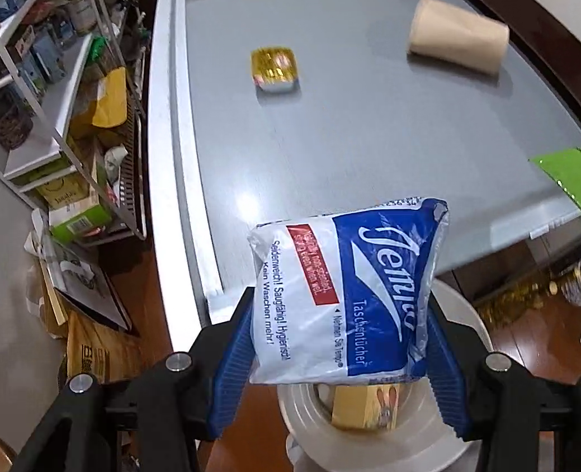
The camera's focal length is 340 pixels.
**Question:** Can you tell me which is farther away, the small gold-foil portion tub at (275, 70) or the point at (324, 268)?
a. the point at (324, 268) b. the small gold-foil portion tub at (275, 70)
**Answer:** b

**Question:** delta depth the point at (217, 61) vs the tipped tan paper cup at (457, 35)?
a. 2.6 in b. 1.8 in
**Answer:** b

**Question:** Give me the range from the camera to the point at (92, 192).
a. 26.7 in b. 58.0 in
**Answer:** a

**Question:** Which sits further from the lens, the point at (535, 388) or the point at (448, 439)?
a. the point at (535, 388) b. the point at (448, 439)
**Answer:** b

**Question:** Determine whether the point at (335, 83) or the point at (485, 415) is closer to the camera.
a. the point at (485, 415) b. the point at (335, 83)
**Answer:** a

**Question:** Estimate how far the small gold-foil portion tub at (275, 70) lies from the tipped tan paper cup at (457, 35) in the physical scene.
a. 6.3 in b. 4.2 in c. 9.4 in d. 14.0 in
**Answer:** a

